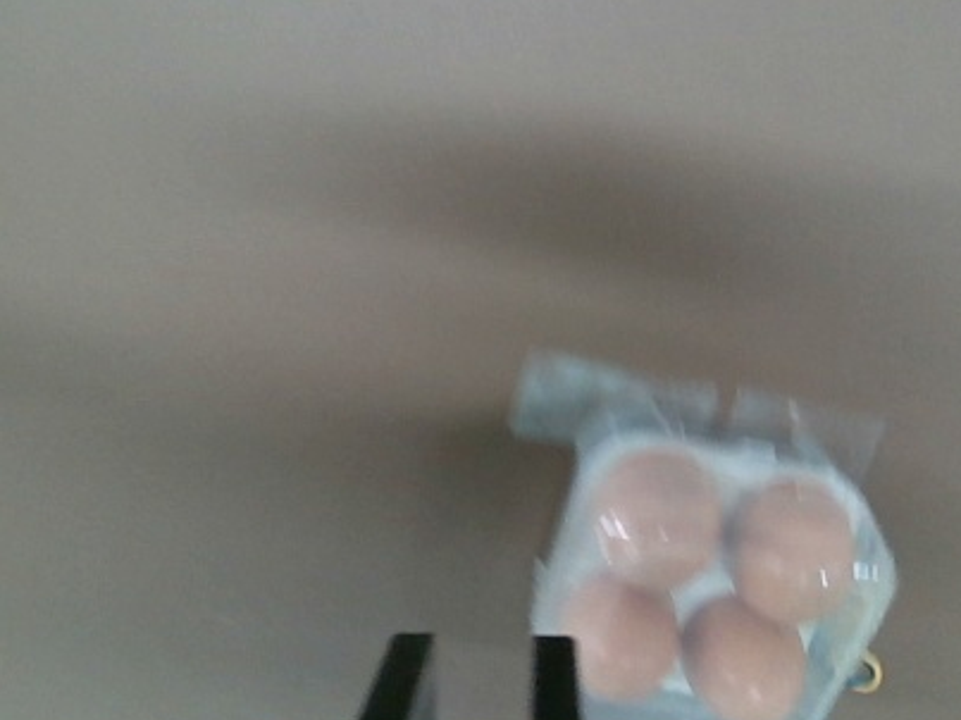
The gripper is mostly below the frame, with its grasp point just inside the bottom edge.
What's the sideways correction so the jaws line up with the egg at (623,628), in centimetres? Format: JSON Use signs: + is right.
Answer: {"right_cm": 3.8}
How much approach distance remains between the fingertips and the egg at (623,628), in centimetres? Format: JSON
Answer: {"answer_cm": 13.6}
